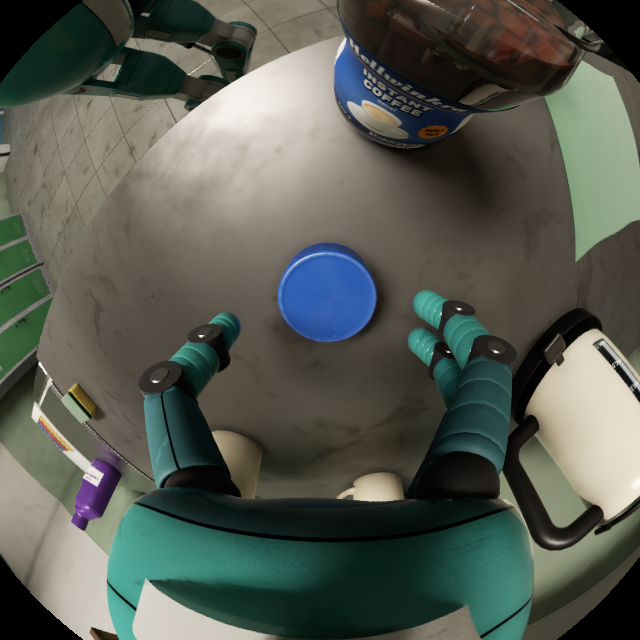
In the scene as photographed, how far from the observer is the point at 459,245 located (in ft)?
0.501

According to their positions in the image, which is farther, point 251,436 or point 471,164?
point 251,436

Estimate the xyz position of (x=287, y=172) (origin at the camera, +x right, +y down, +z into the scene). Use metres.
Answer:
(-0.021, -0.097, 0.136)

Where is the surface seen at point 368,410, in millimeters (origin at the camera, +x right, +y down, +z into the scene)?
(50, 94, 234)

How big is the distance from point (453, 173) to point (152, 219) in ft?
0.757

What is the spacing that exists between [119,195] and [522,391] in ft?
1.520

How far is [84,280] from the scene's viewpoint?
17.3 centimetres

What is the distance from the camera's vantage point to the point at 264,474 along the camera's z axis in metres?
0.319

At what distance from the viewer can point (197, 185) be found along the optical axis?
13.8 cm

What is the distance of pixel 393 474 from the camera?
0.296 metres

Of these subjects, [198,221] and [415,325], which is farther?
[415,325]

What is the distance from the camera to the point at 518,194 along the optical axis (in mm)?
127

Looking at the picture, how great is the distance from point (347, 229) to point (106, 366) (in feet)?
1.122

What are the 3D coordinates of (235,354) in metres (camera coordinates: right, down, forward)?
(-0.076, 0.031, 0.205)

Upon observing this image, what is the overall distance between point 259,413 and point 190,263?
6.65 inches

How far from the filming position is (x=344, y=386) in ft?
0.715

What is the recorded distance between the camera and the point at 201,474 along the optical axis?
0.044 m

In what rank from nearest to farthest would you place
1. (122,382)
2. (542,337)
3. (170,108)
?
(542,337), (122,382), (170,108)

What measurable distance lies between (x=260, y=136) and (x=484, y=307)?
8.66 inches

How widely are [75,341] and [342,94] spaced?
41.5cm

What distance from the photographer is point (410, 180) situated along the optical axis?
0.134m

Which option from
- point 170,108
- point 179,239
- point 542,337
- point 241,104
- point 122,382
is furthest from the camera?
point 170,108
